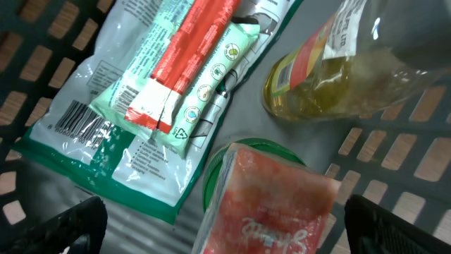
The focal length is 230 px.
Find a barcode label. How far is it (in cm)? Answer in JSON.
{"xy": [80, 124], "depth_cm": 17.9}
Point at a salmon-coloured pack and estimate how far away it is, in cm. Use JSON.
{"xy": [273, 198], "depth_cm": 10.3}
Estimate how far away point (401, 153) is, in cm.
14.5
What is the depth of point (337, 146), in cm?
20.3
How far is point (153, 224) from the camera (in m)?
0.208
